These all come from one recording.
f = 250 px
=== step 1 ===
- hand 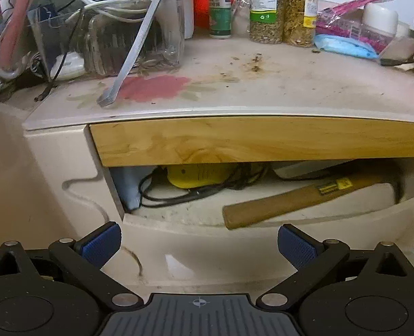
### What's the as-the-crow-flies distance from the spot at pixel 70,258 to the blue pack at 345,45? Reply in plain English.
I'd say 46.1 cm.

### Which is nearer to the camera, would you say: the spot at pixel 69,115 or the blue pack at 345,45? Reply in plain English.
The spot at pixel 69,115 is in front.

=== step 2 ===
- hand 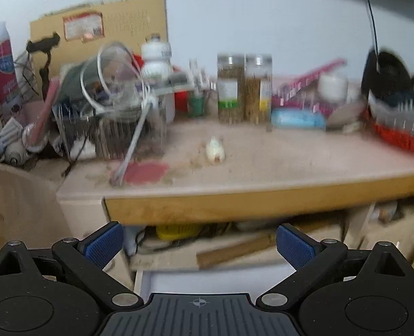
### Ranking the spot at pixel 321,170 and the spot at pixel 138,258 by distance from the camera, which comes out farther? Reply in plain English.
The farther one is the spot at pixel 138,258.

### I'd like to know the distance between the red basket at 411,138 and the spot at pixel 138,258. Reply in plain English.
About 56.0 cm.

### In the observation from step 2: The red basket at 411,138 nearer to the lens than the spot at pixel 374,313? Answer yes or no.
no

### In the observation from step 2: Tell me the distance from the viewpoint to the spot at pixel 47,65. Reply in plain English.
About 40.8 cm.

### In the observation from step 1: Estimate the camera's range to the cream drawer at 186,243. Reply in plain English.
31.0 cm, roughly.

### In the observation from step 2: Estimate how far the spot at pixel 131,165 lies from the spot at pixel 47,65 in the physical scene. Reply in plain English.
Close to 29.1 cm.

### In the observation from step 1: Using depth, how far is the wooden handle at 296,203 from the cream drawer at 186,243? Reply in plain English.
That's roughly 15.0 cm.

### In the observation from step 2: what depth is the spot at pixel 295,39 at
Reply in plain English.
The camera is 60.6 cm from the spot at pixel 295,39.

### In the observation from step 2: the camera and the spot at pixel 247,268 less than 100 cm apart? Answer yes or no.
yes

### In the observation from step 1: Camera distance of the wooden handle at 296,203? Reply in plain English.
Approximately 31.6 cm.

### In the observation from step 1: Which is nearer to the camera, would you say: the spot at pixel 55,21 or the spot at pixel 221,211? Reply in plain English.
The spot at pixel 55,21 is closer.

